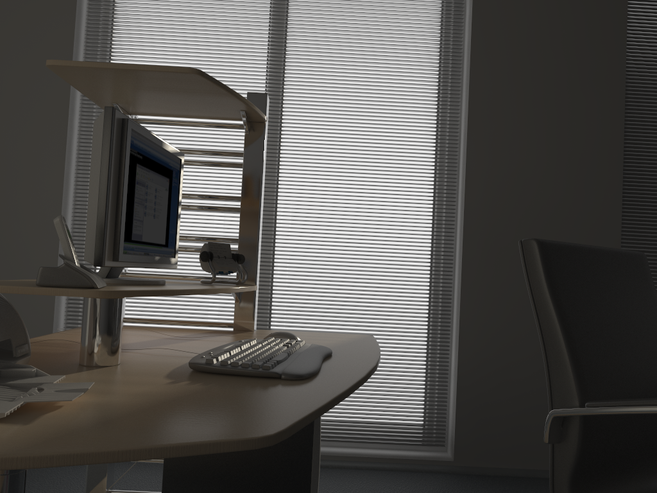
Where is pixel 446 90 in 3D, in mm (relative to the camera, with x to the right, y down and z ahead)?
(619, -813, 2974)

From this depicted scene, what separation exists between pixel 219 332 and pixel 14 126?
5.85 feet

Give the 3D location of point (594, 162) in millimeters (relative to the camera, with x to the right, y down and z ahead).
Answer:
(1346, -427, 2879)

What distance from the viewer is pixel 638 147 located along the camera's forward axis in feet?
9.70

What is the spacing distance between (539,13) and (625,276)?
1.99 meters

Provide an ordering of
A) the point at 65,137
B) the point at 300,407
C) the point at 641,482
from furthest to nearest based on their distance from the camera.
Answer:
the point at 65,137, the point at 641,482, the point at 300,407

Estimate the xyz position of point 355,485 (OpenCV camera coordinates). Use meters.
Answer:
(0.12, 1.07, 2.55)

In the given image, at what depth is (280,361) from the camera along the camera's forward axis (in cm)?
122

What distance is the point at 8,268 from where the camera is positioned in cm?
280

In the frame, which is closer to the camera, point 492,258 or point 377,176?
point 492,258

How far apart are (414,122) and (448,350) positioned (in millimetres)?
1182

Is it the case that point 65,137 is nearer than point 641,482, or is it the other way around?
point 641,482

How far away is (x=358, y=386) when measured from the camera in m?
1.15

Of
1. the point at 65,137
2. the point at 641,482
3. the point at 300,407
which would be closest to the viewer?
the point at 300,407

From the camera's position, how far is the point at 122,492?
1956 millimetres

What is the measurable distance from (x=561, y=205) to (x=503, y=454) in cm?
127

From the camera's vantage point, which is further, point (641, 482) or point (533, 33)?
point (533, 33)

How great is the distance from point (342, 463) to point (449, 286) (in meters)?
1.02

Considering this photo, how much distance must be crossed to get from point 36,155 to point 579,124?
273cm

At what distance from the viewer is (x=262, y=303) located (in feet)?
9.77

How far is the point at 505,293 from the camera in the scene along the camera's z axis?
9.33 ft

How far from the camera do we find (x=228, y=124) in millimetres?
2018

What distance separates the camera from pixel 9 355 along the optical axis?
3.29 ft
